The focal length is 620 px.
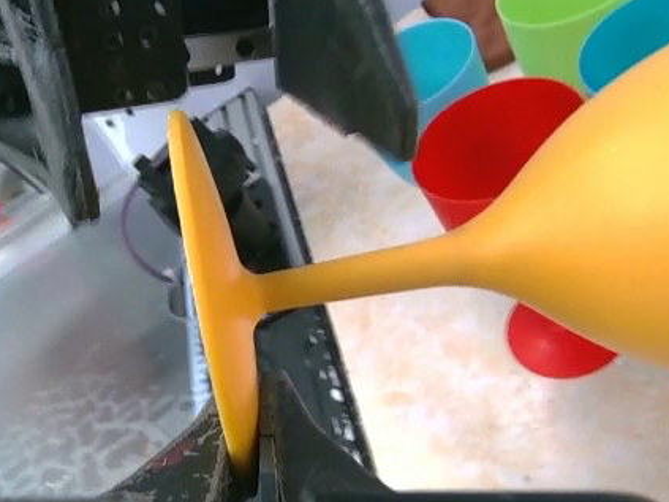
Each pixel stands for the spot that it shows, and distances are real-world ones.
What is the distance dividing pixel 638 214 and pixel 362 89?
5.7 centimetres

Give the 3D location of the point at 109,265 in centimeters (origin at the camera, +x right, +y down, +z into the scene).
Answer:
(-27.1, 1.7, 72.6)

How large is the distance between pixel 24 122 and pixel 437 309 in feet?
1.187

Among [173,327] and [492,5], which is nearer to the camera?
[173,327]

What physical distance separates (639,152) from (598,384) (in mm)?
303

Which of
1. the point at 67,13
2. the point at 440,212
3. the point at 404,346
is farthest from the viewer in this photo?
the point at 404,346

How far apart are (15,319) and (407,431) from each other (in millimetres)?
573

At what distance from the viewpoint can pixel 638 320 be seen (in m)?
0.114

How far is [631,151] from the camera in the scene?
111mm

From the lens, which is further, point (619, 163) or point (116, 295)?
point (116, 295)

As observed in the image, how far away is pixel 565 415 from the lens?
0.374 m

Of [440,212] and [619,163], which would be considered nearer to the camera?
[619,163]

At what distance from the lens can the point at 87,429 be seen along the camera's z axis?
0.557m

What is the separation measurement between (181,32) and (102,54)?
0.022m

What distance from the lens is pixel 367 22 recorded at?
126 millimetres

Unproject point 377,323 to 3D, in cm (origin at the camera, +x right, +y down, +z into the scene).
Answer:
(3.2, 5.7, 48.6)

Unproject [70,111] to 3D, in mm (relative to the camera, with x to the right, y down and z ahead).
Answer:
(-46, -24, 105)

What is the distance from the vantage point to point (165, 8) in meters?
0.166

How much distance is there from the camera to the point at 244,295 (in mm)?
117

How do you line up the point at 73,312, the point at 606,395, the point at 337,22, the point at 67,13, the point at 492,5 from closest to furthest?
the point at 337,22
the point at 67,13
the point at 606,395
the point at 492,5
the point at 73,312

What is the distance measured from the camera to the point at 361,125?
0.443 ft

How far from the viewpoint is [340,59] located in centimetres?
13.6

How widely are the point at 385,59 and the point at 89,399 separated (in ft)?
1.818
